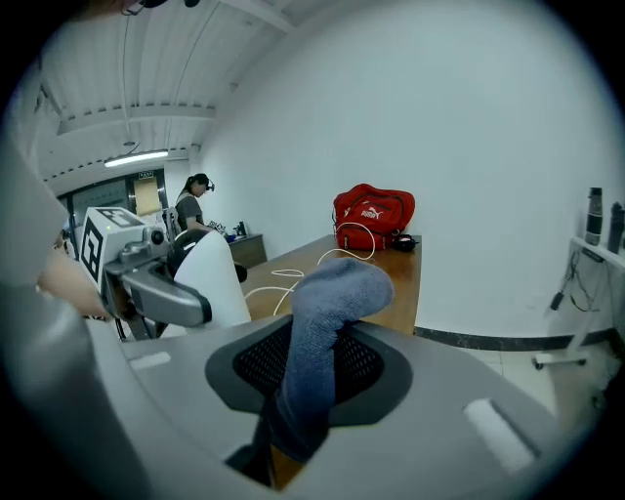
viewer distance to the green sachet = green sachet not visible
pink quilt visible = no
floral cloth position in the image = not visible
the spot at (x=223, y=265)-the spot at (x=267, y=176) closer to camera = the spot at (x=223, y=265)
